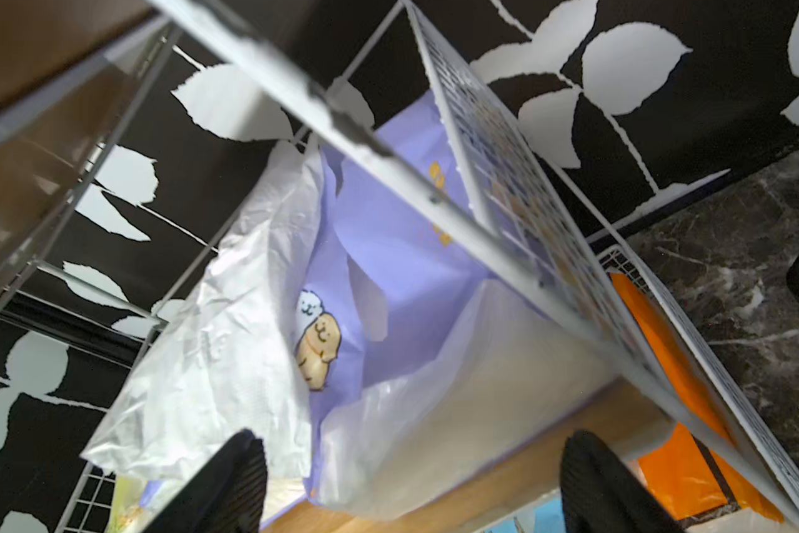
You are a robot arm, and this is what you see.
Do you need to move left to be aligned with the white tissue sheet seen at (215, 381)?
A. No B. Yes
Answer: B
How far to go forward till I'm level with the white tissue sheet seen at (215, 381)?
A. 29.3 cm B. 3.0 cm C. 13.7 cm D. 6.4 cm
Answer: B
